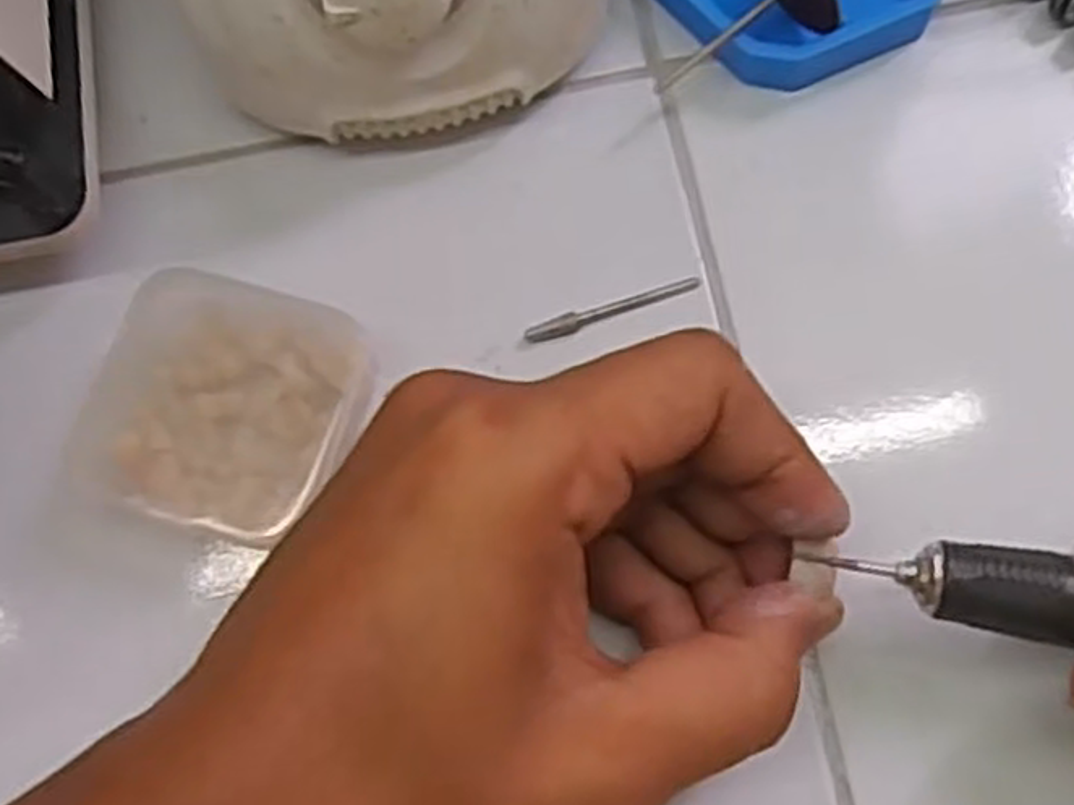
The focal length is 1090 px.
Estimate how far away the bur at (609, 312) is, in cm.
26.6
